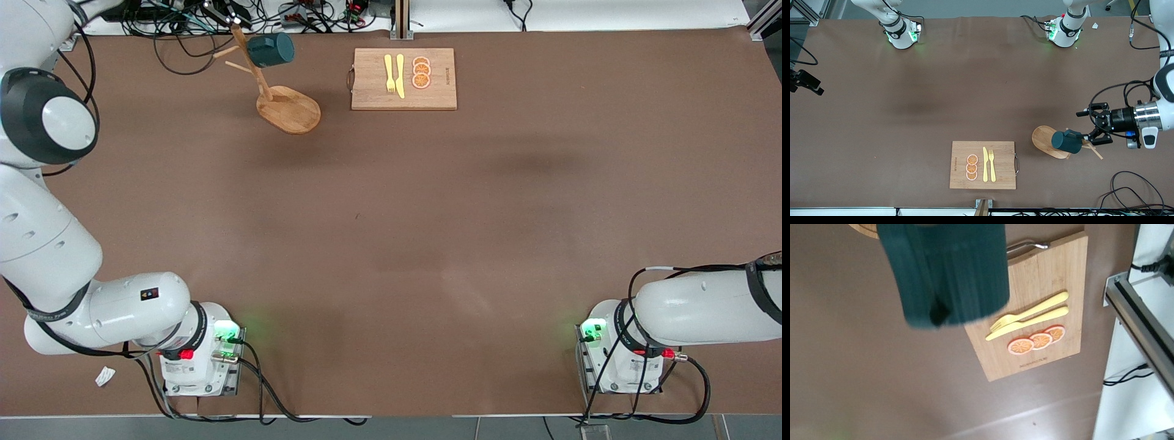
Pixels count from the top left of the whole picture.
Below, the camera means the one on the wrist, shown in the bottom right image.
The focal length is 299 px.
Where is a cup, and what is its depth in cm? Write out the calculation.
Pixel: (947, 258)
Edge pixels: (887, 258), (1005, 249)
Span in the image = √((1005 - 887)² + (258 - 249)²) = 118 px
Real span ≈ 6.6 cm
Depth = focal length · real span / span in the image = 299 · 6.6 / 118 = 16.7 cm
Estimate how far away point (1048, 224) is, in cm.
45.5
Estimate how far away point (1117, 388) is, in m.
0.996
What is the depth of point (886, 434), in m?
0.921
